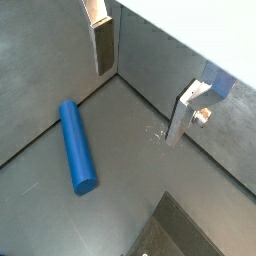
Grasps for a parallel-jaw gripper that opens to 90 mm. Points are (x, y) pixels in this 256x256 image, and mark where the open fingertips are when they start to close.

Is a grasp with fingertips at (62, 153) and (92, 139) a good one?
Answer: Yes

